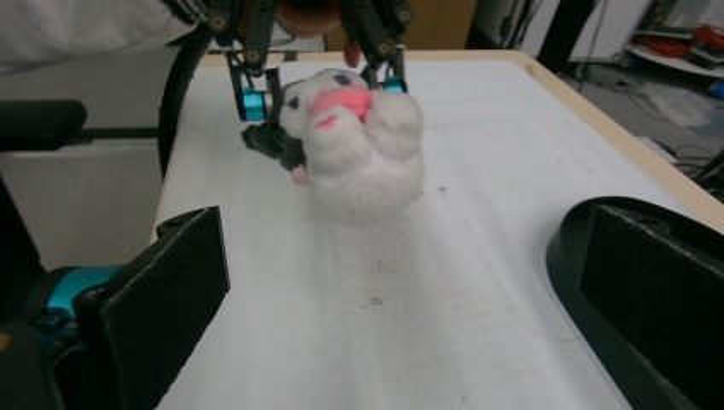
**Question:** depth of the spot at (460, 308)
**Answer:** About 26.9 centimeters.

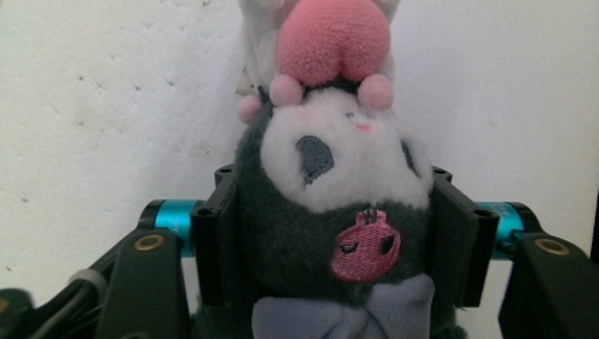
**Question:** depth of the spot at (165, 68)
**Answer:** About 13.1 centimeters.

